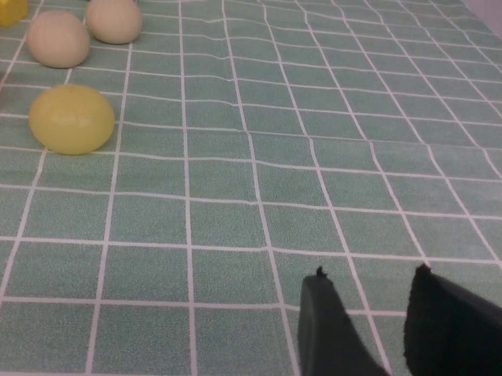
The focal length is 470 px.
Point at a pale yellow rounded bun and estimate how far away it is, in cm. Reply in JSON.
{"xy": [56, 38], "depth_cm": 39.2}
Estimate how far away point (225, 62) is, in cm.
43.9
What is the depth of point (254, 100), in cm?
39.5
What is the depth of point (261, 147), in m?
0.349
